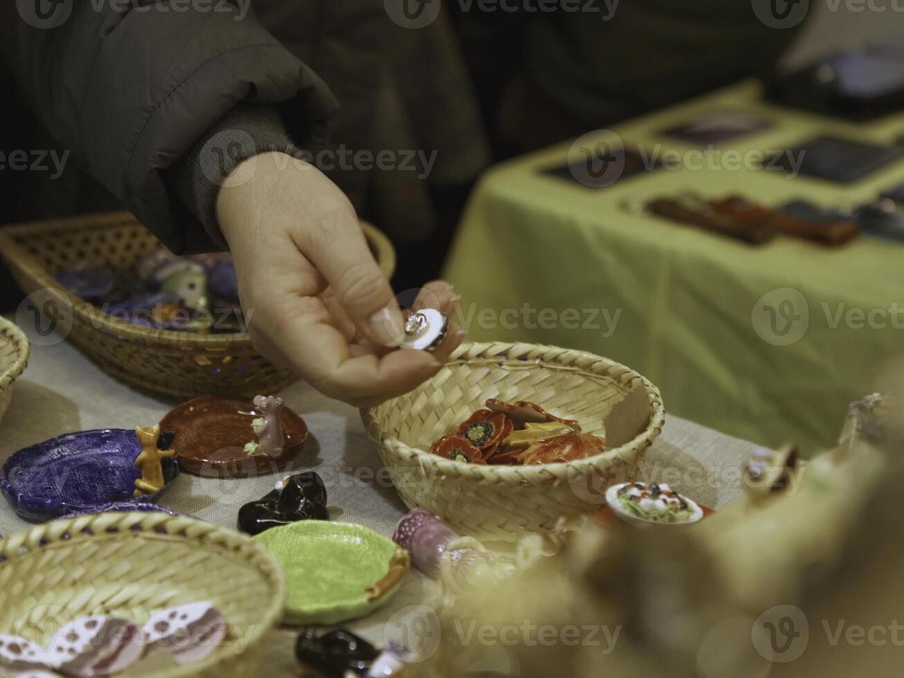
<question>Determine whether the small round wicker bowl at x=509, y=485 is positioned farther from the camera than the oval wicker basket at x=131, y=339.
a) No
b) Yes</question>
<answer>a)</answer>
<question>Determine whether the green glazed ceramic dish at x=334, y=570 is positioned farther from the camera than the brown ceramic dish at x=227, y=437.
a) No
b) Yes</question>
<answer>a)</answer>
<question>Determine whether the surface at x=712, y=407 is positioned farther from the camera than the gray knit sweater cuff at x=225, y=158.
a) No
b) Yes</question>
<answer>b)</answer>
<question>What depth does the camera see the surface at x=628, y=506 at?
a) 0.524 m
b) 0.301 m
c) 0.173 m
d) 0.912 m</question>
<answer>d)</answer>
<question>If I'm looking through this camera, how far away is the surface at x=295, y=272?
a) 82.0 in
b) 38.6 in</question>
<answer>b)</answer>
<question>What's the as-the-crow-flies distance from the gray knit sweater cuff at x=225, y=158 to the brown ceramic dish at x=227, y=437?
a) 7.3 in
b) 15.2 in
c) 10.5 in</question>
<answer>a)</answer>
